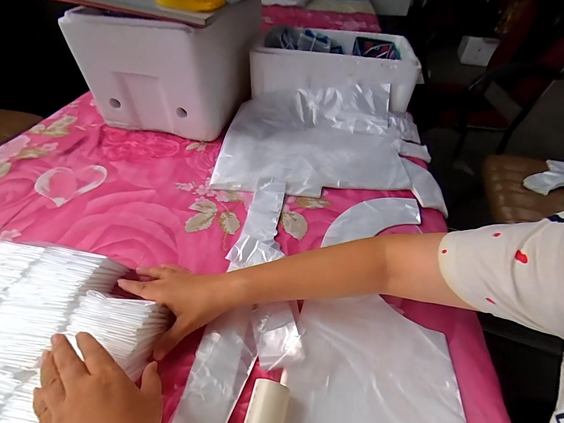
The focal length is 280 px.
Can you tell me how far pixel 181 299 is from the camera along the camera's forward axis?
34.0 centimetres

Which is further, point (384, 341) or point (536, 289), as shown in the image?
point (384, 341)

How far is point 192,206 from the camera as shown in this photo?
1.696 ft

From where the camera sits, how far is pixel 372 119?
2.220 feet

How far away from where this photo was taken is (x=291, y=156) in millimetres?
593

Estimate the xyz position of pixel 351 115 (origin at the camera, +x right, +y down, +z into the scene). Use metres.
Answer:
(0.167, -0.230, 0.677)

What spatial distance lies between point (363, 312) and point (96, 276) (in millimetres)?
355

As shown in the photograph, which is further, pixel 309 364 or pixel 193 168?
pixel 193 168

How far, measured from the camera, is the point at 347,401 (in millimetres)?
317

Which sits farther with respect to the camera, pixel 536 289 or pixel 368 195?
pixel 368 195

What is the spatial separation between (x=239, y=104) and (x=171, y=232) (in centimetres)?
38.6

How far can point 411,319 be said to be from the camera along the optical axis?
0.38 meters

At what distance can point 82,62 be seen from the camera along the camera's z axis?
559mm

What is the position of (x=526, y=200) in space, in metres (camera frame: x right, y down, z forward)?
(0.716, -0.033, 0.824)

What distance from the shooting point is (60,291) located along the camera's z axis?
34.0 cm

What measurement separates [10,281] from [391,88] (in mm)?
781

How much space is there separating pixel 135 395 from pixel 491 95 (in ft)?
6.02

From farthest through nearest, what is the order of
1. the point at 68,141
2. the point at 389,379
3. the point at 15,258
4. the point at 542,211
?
the point at 542,211 > the point at 68,141 > the point at 15,258 > the point at 389,379

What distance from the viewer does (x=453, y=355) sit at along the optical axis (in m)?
0.36

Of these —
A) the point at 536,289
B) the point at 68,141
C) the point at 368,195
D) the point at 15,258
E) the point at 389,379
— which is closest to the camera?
the point at 536,289

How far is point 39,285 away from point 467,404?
524 mm

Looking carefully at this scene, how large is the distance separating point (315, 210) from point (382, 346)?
25.0cm

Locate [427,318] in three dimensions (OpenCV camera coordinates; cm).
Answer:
(19.8, 14.5, 38.3)
